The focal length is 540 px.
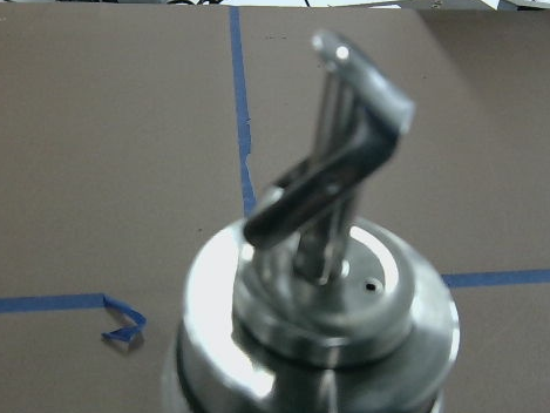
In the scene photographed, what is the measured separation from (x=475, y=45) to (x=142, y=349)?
465 millimetres

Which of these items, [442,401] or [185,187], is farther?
[185,187]

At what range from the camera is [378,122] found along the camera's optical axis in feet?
0.419

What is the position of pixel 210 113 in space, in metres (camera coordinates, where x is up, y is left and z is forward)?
(0.076, 0.052, 0.444)

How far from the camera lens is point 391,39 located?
1.848 feet

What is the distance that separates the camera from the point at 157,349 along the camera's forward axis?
0.279 meters

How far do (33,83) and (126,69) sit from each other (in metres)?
0.077

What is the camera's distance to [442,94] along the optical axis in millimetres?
486

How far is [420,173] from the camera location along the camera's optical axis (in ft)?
1.313

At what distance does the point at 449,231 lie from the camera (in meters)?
0.355

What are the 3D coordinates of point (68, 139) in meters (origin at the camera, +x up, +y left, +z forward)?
(0.050, 0.153, 0.407)

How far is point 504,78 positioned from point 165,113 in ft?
1.050

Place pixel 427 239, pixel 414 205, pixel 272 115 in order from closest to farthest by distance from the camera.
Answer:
1. pixel 427 239
2. pixel 414 205
3. pixel 272 115

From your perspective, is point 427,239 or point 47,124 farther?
point 47,124

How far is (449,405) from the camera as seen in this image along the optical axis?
26.3 centimetres

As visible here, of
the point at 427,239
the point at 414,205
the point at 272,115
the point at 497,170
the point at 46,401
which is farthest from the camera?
the point at 272,115

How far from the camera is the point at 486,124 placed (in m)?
0.453

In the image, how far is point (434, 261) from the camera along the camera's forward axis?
1.098 feet

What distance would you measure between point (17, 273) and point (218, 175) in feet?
0.470

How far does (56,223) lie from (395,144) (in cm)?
27.1

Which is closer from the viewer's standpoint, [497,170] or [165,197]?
[165,197]

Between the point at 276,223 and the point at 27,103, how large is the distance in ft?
1.181

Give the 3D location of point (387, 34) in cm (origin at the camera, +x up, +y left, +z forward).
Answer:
(18.0, -11.8, 57.0)
